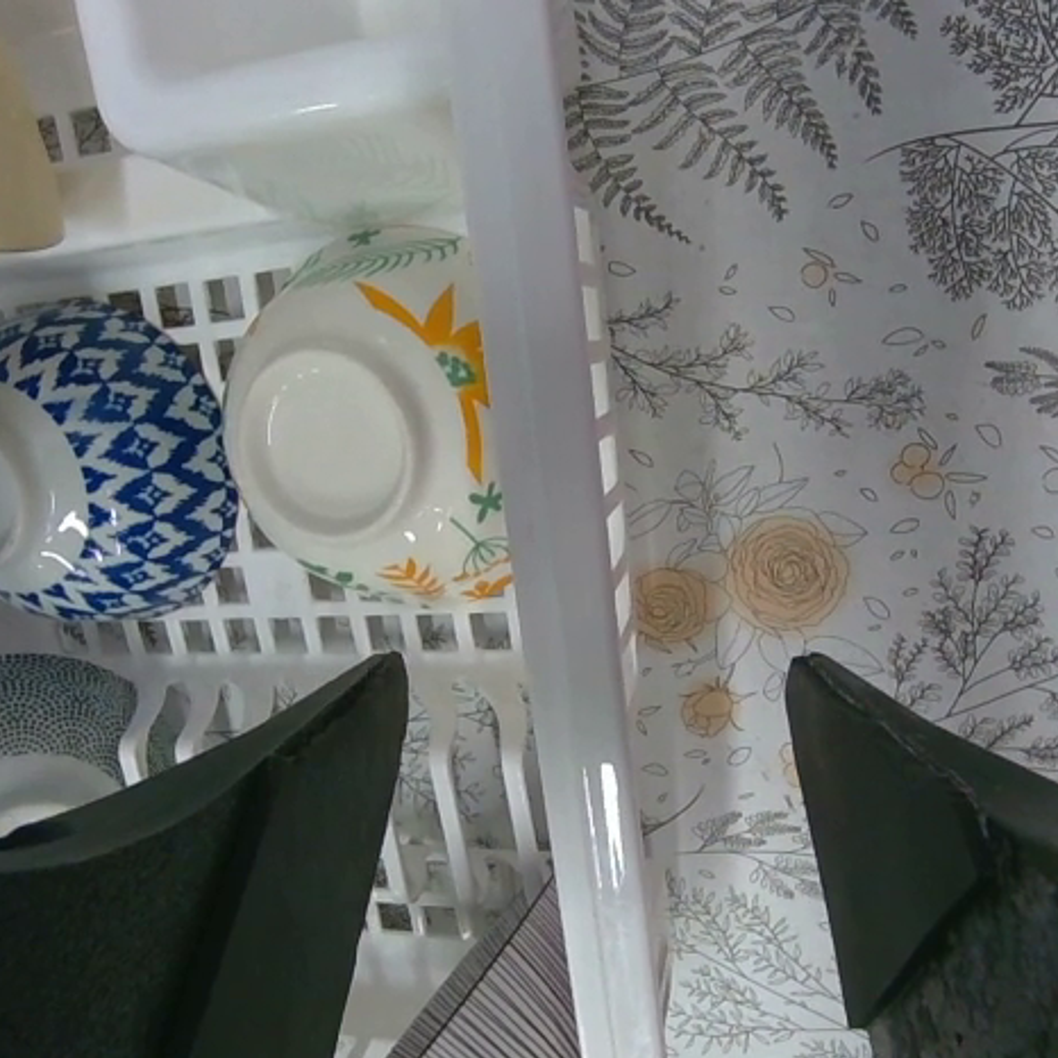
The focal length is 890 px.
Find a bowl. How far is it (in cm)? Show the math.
Location: (64, 466)
Opposite edges: (70, 303), (70, 618)
Span in pixels = 618 − 303 = 315 px
True span ≈ 10.7 cm
Depth = focal length × true span / span in pixels = 890 × 10.7 / 315 = 30.2 cm
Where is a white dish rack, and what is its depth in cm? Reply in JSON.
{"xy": [162, 244], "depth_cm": 28.5}
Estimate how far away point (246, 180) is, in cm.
22.4
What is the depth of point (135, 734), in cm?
30.8
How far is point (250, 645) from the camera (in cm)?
33.6
